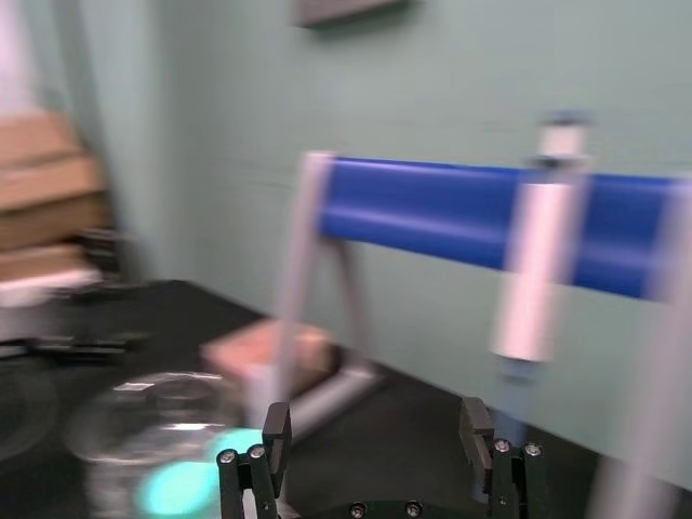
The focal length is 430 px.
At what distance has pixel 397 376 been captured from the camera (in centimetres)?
52.8

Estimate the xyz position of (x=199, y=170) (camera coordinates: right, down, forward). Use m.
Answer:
(-0.444, -0.283, 1.250)

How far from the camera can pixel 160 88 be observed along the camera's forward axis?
128.5 cm

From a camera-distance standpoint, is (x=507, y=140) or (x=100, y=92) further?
(x=100, y=92)

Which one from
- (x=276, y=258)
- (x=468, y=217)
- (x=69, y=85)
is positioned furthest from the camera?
(x=69, y=85)

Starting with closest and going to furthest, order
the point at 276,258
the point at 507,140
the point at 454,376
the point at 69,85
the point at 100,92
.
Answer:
the point at 507,140
the point at 454,376
the point at 276,258
the point at 100,92
the point at 69,85

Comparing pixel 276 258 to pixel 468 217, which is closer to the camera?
pixel 468 217

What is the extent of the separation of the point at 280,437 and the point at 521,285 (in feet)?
0.519

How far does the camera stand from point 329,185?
1.224 ft

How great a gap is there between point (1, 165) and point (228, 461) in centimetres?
181.6

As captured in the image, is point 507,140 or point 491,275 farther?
point 491,275

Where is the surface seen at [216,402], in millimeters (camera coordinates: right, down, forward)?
(-100, 102, 317)

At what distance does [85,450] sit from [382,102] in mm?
700

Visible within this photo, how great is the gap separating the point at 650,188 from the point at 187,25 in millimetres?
1218

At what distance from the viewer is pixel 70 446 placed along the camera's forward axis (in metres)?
0.411

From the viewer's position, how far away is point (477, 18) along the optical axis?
2.063 ft

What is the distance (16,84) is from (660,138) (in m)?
2.698

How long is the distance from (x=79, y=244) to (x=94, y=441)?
5.619ft

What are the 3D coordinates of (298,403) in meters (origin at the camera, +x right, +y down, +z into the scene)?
(-0.054, 0.145, 0.448)

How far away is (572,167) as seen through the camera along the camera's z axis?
235mm

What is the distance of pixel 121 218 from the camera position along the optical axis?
5.752 ft

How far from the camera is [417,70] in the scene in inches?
28.07

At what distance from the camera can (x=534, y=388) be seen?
27.99 inches
